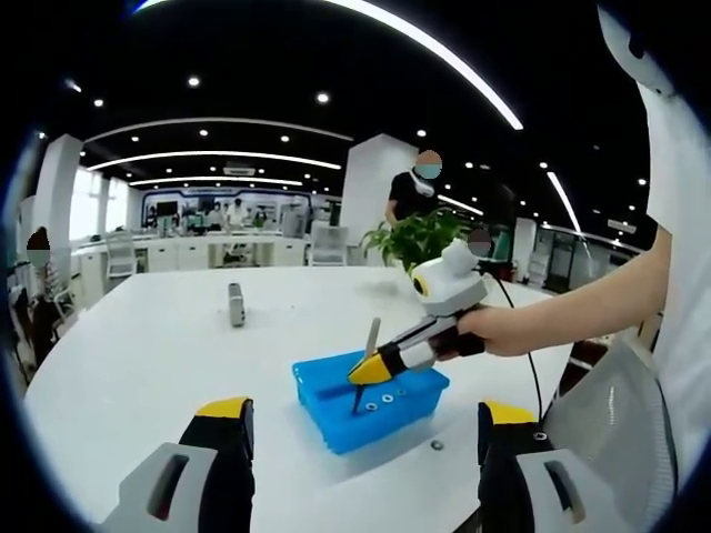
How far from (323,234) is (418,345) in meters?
2.872

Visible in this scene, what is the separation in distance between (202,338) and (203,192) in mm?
5611

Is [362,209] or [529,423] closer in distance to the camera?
[529,423]

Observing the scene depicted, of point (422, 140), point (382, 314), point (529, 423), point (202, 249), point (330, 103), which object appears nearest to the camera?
point (529, 423)

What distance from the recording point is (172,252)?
1821 millimetres

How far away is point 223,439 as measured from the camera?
0.061 meters

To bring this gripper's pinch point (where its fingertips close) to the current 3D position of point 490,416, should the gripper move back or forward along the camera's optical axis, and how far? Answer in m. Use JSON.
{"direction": "back", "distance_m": 0.028}

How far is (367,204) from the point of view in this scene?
10.647ft

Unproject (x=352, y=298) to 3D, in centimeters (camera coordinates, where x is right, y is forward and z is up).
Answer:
(-4.9, 74.8, -2.6)

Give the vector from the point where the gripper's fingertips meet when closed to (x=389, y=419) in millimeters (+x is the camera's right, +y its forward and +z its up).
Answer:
(19, 108, -80)

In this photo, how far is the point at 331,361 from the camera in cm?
29.9

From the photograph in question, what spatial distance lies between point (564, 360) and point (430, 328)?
1.608 feet

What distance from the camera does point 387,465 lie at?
0.636 ft

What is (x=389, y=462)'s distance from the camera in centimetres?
19.8

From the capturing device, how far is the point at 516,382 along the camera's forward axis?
0.351m

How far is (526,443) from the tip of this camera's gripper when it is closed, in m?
0.080

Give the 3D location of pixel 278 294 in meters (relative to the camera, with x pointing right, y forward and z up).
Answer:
(-0.277, 0.686, -0.015)

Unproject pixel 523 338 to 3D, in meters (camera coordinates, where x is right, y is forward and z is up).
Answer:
(0.167, 0.208, -0.052)

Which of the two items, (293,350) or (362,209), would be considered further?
(362,209)

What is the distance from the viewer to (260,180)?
4616 mm

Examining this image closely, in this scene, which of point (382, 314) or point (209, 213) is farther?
point (209, 213)

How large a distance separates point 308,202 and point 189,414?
5413mm

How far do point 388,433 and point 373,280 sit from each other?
82.3cm

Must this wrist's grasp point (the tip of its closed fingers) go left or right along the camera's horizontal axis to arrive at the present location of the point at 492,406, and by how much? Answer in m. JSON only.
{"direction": "right", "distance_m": 0.058}

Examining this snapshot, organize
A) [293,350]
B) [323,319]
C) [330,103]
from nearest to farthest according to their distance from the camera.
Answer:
1. [293,350]
2. [323,319]
3. [330,103]

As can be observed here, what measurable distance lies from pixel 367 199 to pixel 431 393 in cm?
332.0

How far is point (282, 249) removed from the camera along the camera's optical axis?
8.510 feet
